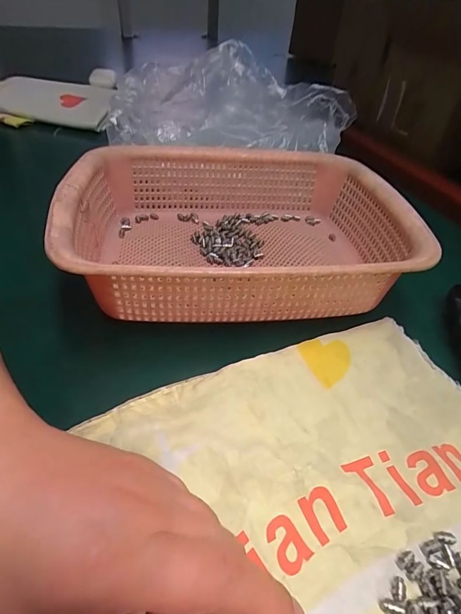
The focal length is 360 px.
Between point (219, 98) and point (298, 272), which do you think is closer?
point (298, 272)

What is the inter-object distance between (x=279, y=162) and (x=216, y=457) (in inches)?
12.47

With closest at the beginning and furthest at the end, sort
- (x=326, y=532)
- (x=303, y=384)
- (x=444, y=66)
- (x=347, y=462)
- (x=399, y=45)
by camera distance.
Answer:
(x=326, y=532)
(x=347, y=462)
(x=303, y=384)
(x=444, y=66)
(x=399, y=45)

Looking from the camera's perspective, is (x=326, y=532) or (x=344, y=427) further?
(x=344, y=427)

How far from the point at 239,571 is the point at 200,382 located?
134 mm

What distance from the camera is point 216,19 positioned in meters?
1.158

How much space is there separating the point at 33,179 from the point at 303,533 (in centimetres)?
80.7

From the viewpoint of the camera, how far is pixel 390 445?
0.237 m

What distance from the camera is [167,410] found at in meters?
0.238

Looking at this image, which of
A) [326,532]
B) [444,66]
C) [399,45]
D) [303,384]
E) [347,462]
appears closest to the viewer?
[326,532]

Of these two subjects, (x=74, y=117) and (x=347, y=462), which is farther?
(x=74, y=117)

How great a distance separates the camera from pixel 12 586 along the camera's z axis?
0.117 m

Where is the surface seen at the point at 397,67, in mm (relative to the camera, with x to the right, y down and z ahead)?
(272, -391, 585)

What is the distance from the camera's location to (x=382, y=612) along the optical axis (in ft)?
0.570

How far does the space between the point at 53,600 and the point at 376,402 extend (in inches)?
8.54

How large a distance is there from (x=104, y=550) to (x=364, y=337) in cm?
24.0

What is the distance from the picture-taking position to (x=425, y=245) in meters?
0.274

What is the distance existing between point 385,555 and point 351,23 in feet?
4.152

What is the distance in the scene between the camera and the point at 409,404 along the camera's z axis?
260mm

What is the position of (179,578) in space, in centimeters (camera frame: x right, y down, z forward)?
(-1.7, 9.0, 11.9)

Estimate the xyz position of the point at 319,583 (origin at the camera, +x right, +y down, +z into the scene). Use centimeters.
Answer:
(4.4, 13.8, 17.9)

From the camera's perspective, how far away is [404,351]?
290 mm

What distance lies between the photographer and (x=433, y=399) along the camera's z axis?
26.5 cm
